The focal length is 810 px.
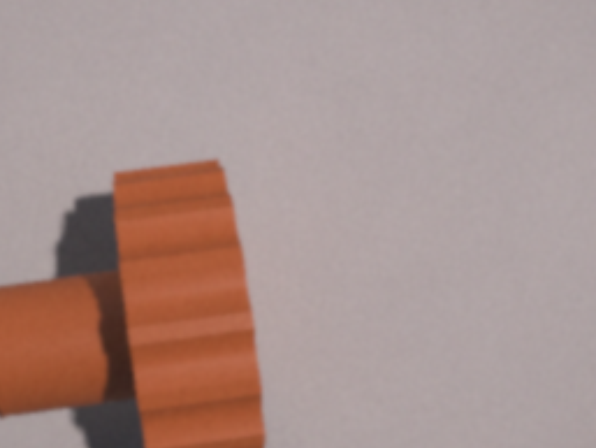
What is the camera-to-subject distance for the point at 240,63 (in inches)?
5.72

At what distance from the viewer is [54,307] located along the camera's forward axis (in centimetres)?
11.0

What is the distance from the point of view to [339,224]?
0.488 ft

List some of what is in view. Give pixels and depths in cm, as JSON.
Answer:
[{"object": "bolt", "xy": [66, 344], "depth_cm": 10.8}]

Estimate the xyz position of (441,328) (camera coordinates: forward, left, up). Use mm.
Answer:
(153, -26, -19)

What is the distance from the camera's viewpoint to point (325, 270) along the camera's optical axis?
14.9cm

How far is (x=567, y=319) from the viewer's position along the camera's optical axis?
15.7 centimetres

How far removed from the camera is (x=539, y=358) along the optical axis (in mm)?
156

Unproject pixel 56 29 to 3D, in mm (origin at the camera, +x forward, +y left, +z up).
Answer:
(140, 42, 34)

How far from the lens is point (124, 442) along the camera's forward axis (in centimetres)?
14.3

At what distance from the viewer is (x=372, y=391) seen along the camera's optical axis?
15.1cm
